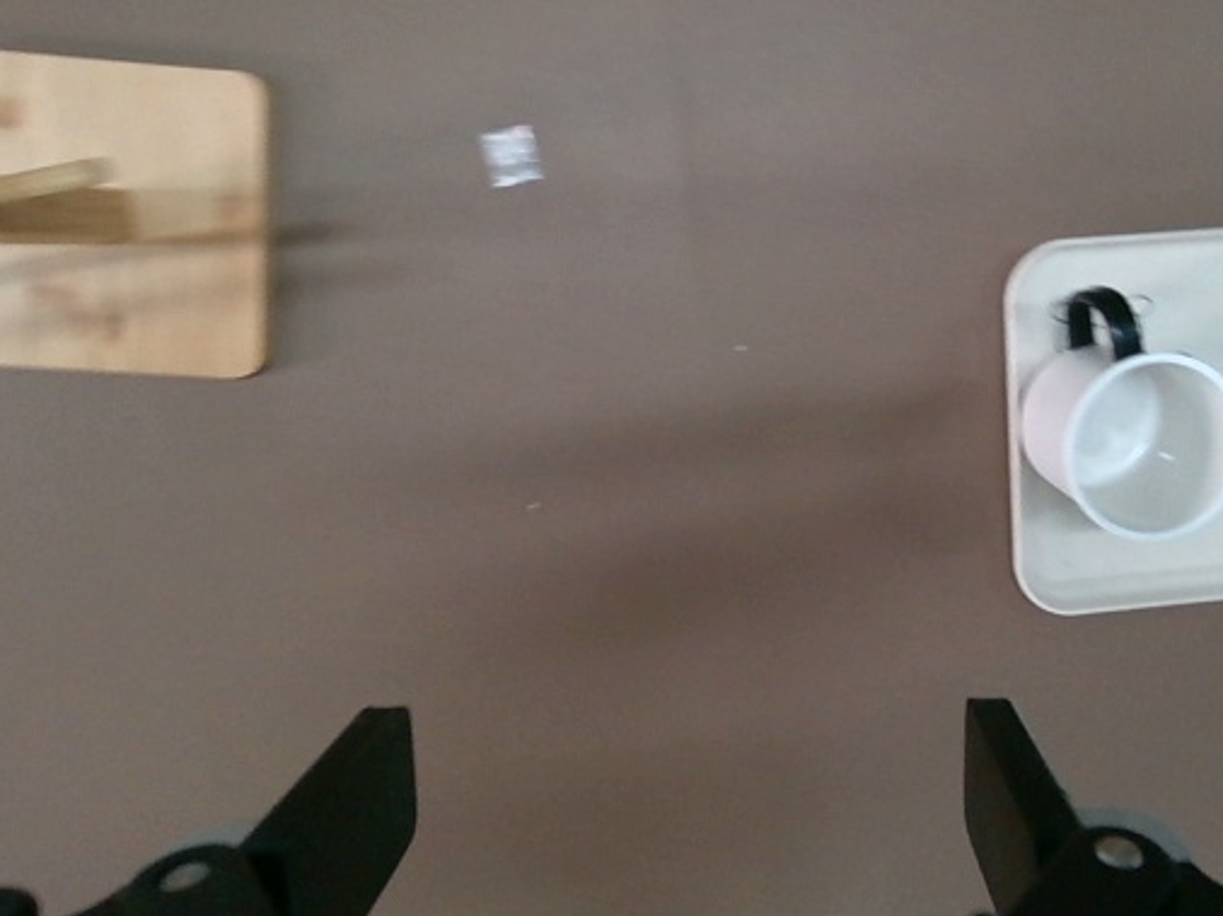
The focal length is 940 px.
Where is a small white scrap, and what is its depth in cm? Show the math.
Location: (513, 160)
Opposite edges: (504, 129), (519, 186)
Size in pixels = √((519 - 504)² + (186 - 129)²) = 59 px
True size ≈ 3.1 cm
Depth = focal length × true size / size in pixels = 940 × 3.1 / 59 = 49.4 cm
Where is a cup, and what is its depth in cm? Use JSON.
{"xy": [1137, 433], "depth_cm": 55.3}
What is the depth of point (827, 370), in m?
0.534
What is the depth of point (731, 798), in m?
0.561
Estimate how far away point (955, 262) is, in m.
0.532
